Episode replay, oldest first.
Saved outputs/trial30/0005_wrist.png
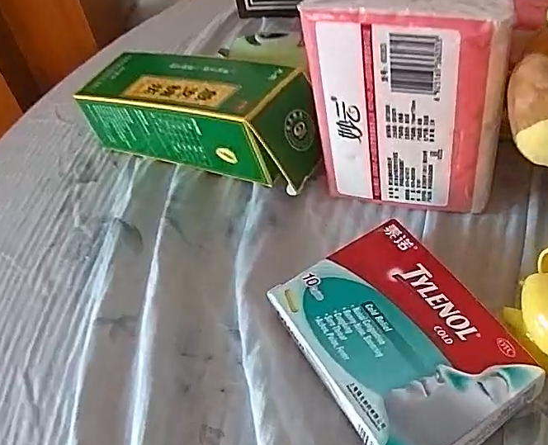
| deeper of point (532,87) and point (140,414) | point (140,414) |
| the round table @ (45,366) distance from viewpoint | 9.5 in |
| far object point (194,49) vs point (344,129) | point (194,49) |
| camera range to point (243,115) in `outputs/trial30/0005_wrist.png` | 9.9 in |
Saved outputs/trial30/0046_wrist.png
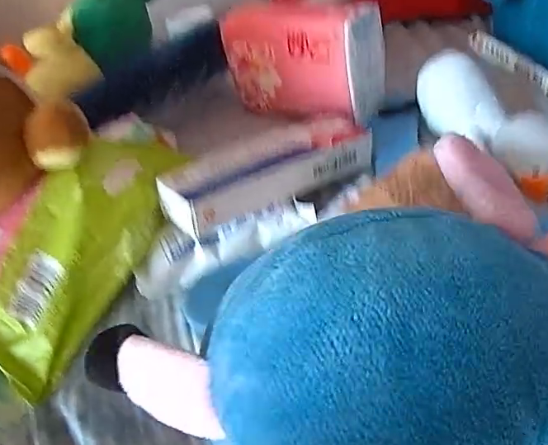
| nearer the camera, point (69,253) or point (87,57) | point (69,253) |
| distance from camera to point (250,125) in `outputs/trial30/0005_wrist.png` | 9.9 in |
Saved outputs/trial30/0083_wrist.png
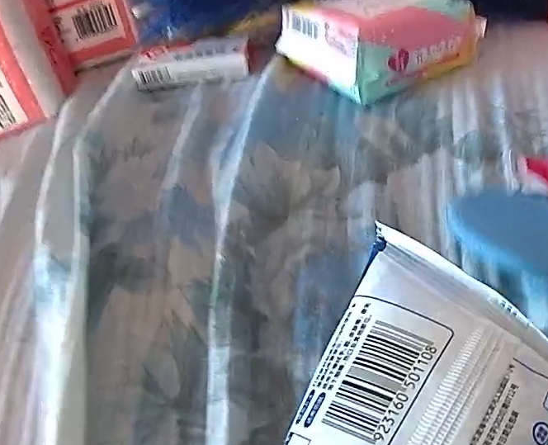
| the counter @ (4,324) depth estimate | 7.8 in |
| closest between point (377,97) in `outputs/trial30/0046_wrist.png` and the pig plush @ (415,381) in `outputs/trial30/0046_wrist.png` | the pig plush @ (415,381) in `outputs/trial30/0046_wrist.png` |
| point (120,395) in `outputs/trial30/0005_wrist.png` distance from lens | 8.6 in |
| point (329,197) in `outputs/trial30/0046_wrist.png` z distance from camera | 12.3 in |
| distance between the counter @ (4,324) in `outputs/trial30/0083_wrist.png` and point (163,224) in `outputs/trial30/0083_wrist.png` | 3.3 in |
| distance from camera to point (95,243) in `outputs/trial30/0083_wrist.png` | 8.6 in |
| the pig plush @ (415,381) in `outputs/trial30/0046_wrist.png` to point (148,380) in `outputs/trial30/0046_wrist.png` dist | 2.7 in |
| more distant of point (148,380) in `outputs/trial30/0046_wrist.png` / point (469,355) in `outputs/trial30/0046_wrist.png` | point (148,380) in `outputs/trial30/0046_wrist.png` |
